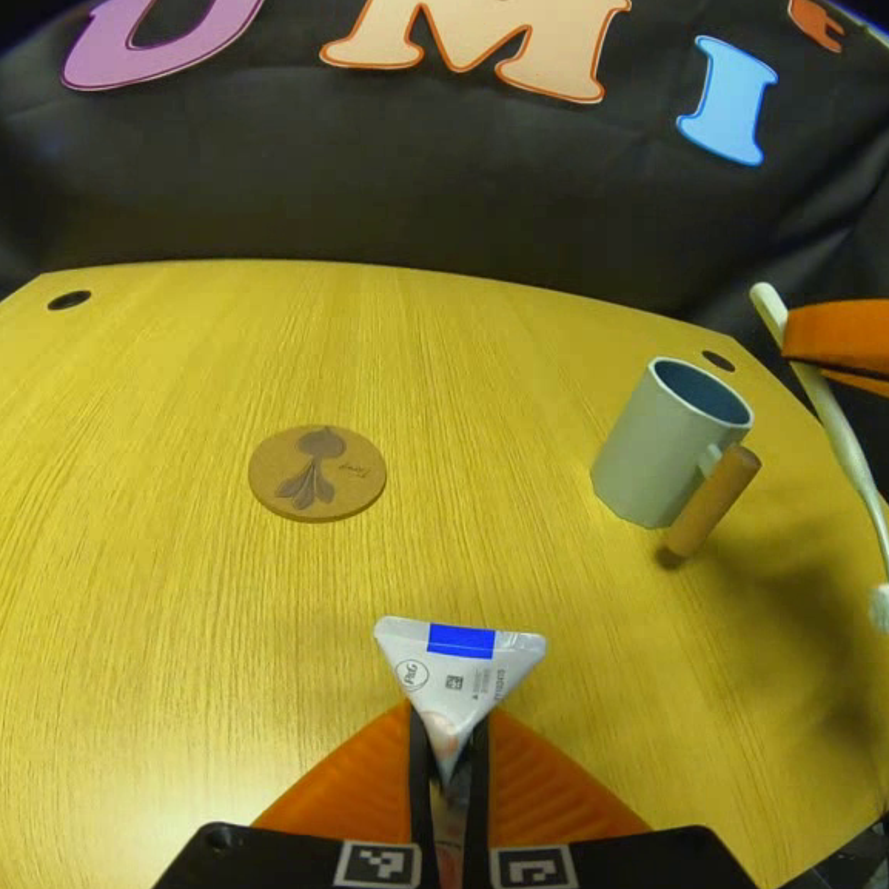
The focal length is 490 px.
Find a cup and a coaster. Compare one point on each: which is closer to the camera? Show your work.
Cup: at (681, 427), depth ≈ 24.0 cm
Coaster: at (318, 461), depth ≈ 27.1 cm
Depths: 24.0 < 27.1
Answer: cup
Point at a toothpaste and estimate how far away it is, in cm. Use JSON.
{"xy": [462, 666], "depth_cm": 13.2}
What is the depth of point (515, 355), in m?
0.429
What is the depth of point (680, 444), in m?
0.247
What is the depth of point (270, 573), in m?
0.218
